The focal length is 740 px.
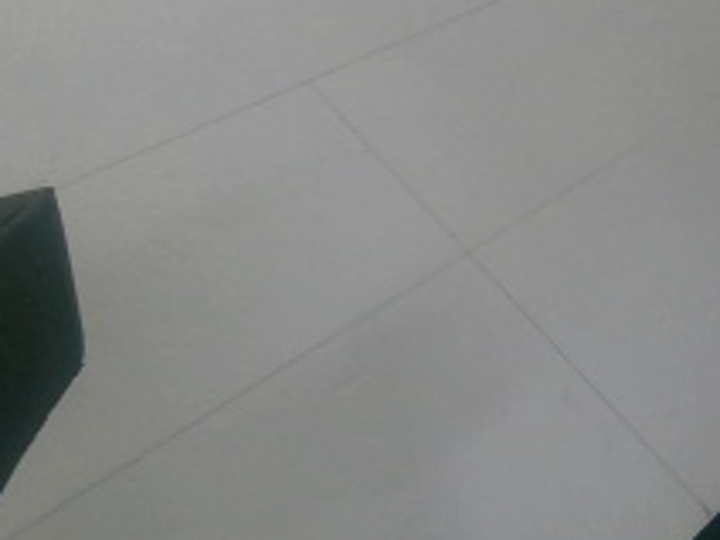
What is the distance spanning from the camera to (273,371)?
0.708ft

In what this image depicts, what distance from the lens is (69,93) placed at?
0.265 meters

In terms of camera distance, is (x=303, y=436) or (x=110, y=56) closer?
(x=303, y=436)

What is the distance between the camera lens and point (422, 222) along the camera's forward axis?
25.1 centimetres

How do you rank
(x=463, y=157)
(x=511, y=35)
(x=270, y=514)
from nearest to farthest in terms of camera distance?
(x=270, y=514), (x=463, y=157), (x=511, y=35)

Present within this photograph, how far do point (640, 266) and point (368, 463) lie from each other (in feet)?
0.389

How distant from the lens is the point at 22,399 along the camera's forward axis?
3.06 inches

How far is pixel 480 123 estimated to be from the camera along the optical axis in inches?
10.96

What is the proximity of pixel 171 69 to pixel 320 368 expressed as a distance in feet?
0.433

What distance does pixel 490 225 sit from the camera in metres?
0.252

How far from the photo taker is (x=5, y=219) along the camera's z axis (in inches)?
3.04

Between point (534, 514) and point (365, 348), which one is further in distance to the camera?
point (365, 348)

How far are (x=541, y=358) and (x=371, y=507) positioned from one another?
7.1cm

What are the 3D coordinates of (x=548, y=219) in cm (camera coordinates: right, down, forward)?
(6.7, -1.8, 25.7)

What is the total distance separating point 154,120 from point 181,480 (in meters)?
0.129

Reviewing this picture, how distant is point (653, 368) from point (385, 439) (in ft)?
0.295

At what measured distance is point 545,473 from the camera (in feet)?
0.678

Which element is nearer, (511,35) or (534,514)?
(534,514)

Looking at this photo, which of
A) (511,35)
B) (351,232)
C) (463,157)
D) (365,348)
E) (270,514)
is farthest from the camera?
(511,35)

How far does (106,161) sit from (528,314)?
0.148 m

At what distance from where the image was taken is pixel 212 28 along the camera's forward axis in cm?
29.1

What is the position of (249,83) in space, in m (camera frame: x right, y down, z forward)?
(-0.041, -0.069, 0.277)

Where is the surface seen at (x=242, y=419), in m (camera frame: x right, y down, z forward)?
(-0.032, 0.042, 0.207)
